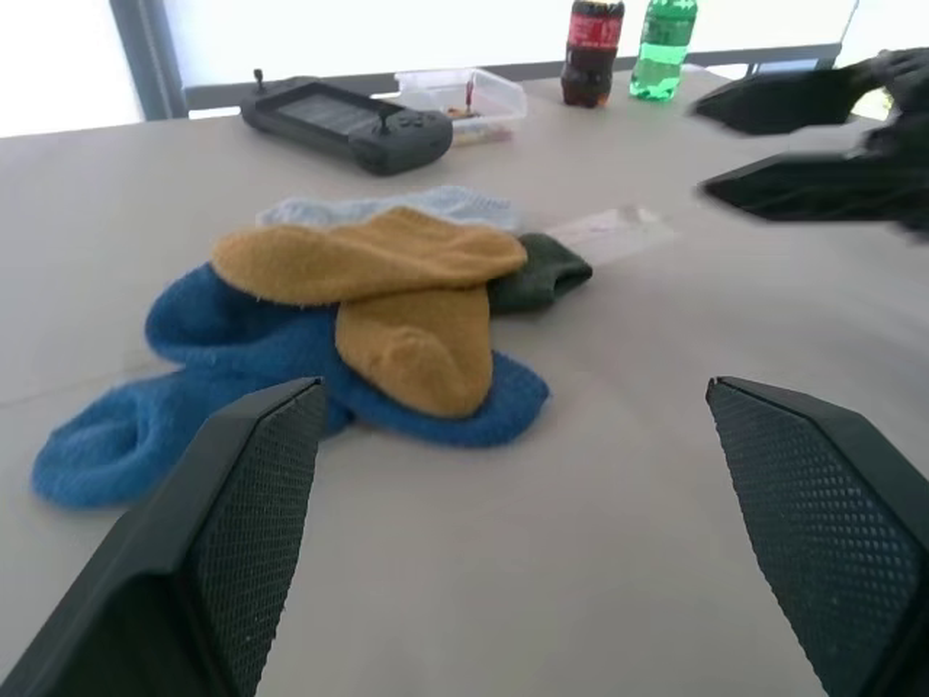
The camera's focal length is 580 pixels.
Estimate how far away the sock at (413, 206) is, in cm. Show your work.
Real size ≈ 16.0 cm
Edge pixels: (276, 205), (511, 208)
Size in pixels = √((511 − 276)² + (208 − 205)²) = 235 px
Depth = focal length × real size ÷ size in pixels = 580 × 16.0 ÷ 235 = 39.5 cm
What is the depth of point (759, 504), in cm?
8.7
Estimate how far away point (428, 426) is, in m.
0.235
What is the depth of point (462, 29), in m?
0.862
